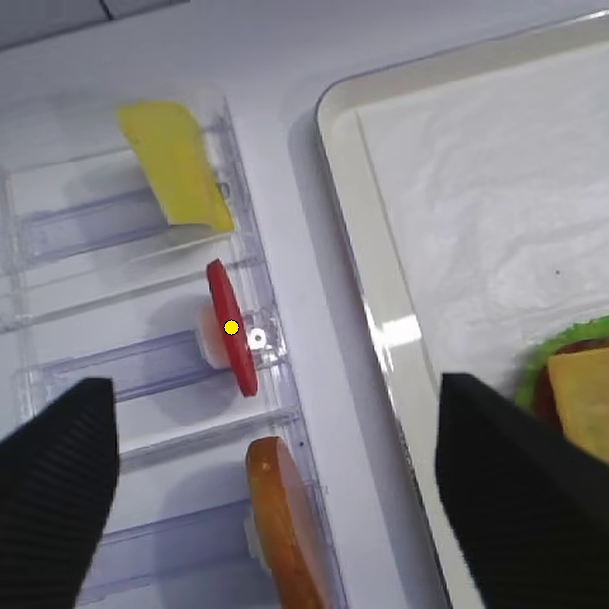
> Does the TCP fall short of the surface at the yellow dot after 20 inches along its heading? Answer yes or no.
No.
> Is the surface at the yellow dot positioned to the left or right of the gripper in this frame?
Left, no doubt.
